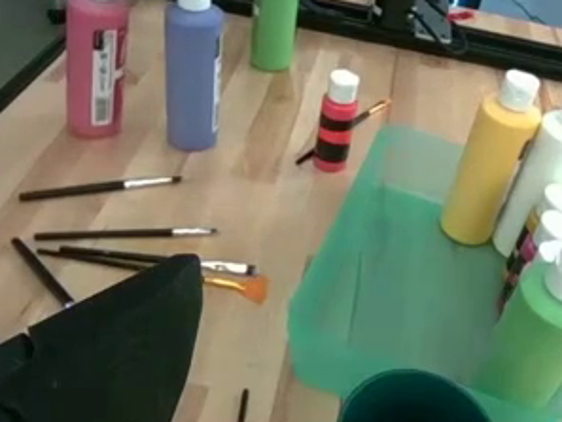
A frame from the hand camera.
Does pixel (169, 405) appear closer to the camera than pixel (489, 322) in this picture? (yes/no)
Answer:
Yes.
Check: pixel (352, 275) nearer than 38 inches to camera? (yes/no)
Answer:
Yes.
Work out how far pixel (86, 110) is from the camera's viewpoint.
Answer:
22.9 inches.
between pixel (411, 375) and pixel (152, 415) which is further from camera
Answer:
Pixel (411, 375).
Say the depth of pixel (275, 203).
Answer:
22.3 inches.
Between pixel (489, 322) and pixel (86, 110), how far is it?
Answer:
15.8 inches.
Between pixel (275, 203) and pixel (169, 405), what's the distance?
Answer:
18.6 inches.
